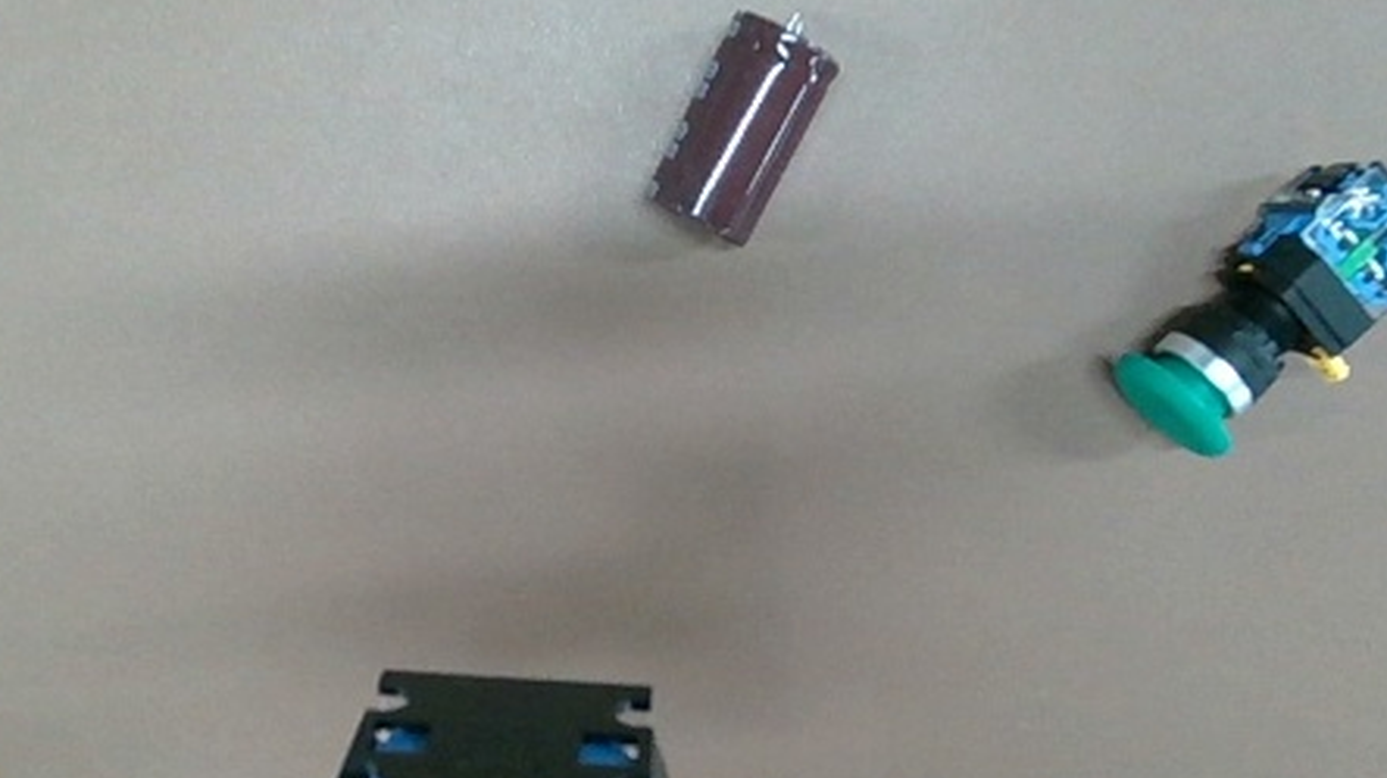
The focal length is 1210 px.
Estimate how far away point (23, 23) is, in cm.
31.7
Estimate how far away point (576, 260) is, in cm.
33.7
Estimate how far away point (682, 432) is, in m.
0.353
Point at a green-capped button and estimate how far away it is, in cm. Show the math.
Location: (1260, 323)
Endpoints: (1226, 256), (1348, 373)
Size in the image = √((1348 − 1226)² + (373 − 256)²) = 169 px
True size ≈ 4.5 cm
Depth = focal length × true size ÷ size in the image = 1210 × 4.5 ÷ 169 = 32.2 cm
